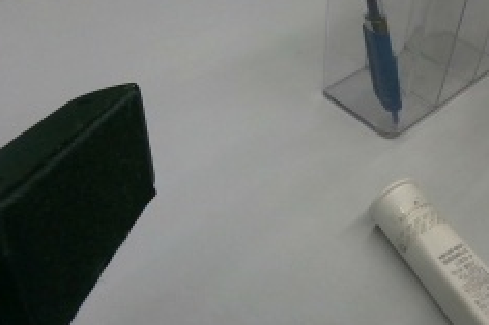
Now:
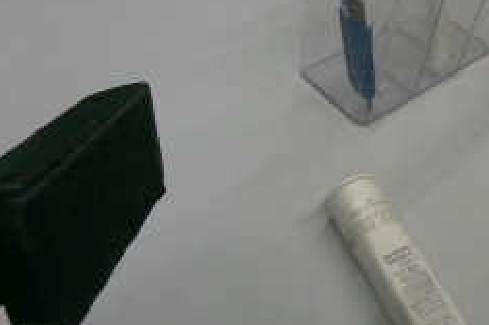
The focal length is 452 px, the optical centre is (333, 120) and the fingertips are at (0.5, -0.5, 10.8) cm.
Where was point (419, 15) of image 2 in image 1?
[439, 28]
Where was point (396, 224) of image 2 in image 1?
[445, 225]
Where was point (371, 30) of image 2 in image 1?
[393, 44]
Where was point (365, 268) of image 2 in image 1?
[417, 270]
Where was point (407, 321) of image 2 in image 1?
[470, 318]
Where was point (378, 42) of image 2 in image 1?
[400, 56]
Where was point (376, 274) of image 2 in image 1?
[431, 274]
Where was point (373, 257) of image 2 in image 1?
[428, 258]
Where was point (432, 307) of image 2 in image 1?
out of view
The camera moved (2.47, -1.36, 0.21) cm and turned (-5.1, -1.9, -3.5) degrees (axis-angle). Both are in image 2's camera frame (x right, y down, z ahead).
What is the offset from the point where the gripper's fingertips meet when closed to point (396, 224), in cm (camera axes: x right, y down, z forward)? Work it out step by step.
Match in image 1: (445, 225)
Lens distortion: small
With the camera's turn undone = (445, 225) rotated by (5.1, 1.9, 3.5) degrees = (454, 191)
Parallax in x = 454 − 396 = 58 px
Pixels from centre = 454 − 333 = 121 px
Depth = (focal length × move right − pixels from centre × move ahead) / parallax = (452 × 2.47 − 121 × 0.21) / 58 = (1116.44 − 25.41) / 58 = 1091.03 / 58 = 18.8 cm
Right of the camera = (x − centre x) × depth / focal length = (396 − 333) × 18.8 / 452 = 2.6 cm
Down from the camera = (y − centre y) × depth / focal length = (224 − 120) × 18.8 / 452 = 4.3 cm
Offset = (right, down, depth) − fingertips = (2.6, 4.3, 18.8) − (0.5, -0.5, 10.8) = (2.1, 4.8, 8.0) cm
Is that point where the fingertips would close? no
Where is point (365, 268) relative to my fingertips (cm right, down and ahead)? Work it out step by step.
Match in image 1: (417, 270)
Lens distortion: small
With the camera's turn undone = (417, 270) rotated by (5.1, 1.9, 3.5) degrees = (422, 232)
Parallax in x = 422 − 365 = 57 px
Pixels from centre = 422 − 333 = 89 px
Depth = (focal length × move right − pixels from centre × move ahead) / parallax = (452 × 2.47 − 89 × 0.21) / 57 = (1116.44 − 18.69) / 57 = 1097.75 / 57 = 19.3 cm
Right of the camera = (x − centre x) × depth / focal length = (365 − 333) × 19.3 / 452 = 1.4 cm
Down from the camera = (y − centre y) × depth / focal length = (268 − 120) × 19.3 / 452 = 6.3 cm
Offset = (right, down, depth) − fingertips = (1.4, 6.3, 19.3) − (0.5, -0.5, 10.8) = (0.9, 6.8, 8.5) cm
Is that point where the fingertips would close? no
